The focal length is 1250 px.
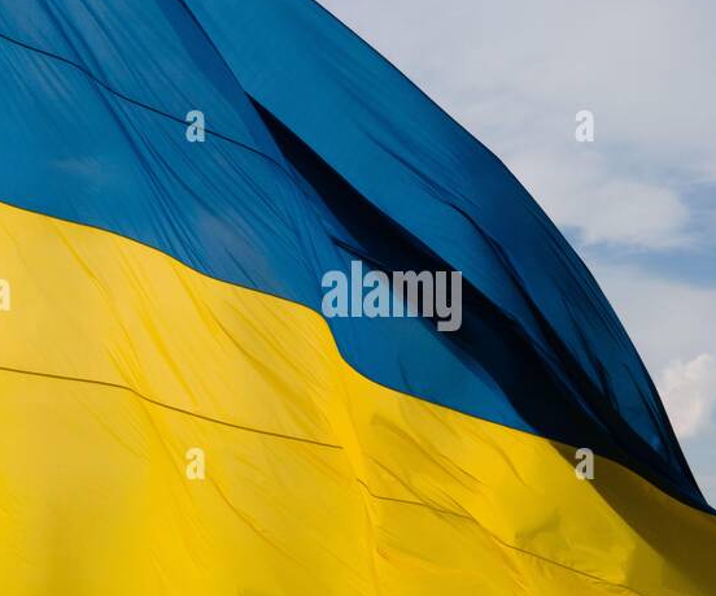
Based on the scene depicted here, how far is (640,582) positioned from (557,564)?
1.30 feet

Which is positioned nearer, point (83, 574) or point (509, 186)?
point (83, 574)

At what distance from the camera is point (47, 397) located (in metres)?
5.61

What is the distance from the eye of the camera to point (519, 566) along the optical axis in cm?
581

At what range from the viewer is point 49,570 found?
17.7 ft

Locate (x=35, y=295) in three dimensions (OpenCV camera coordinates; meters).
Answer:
(-1.47, -0.01, 5.75)

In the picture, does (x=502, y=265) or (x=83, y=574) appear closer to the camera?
(x=83, y=574)

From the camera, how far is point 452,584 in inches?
225

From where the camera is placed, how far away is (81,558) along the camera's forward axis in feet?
17.9

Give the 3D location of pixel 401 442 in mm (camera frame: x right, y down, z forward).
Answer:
(212, 699, 6009)

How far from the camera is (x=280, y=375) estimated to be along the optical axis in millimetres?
6044

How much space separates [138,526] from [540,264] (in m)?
2.47

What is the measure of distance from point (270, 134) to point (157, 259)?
91 cm

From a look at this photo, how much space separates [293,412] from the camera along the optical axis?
6038 mm

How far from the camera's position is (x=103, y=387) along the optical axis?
18.8 feet

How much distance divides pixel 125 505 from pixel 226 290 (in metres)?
1.16

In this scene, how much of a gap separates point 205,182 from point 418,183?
110cm

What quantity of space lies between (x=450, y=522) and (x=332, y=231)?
62.2 inches

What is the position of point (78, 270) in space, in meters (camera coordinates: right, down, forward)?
(-1.30, -0.12, 5.88)

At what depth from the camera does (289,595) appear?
18.3 feet
